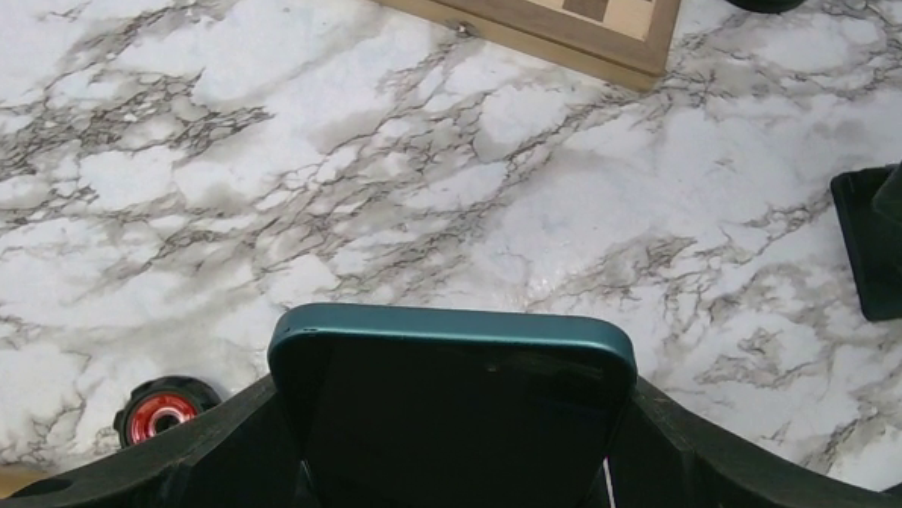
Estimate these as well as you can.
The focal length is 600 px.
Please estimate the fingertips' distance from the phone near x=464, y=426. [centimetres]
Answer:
2.1 cm.
